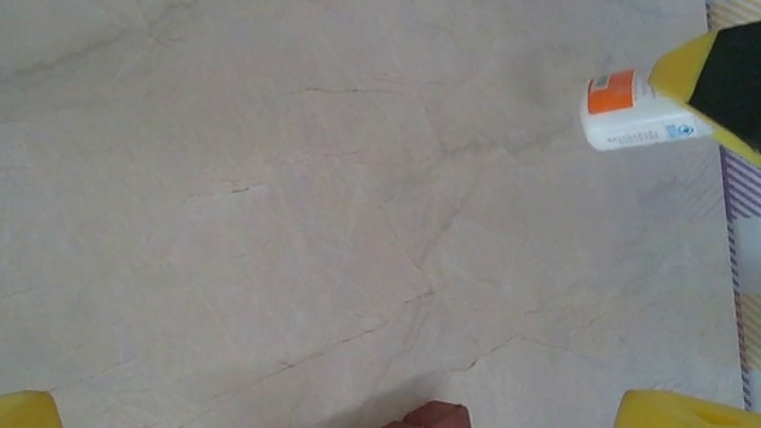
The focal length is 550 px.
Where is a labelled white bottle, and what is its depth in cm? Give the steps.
Location: (623, 111)
Edges: (639, 71), (649, 145)
Size in pixels = √((649 - 639)² + (145 - 71)²) = 75 px
Real size ≈ 4.3 cm
Distance = focal length · real size / size in pixels = 550 · 4.3 / 75 = 31.5 cm
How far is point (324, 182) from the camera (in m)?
0.264
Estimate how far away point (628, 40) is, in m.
0.485
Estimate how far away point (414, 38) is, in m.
0.312
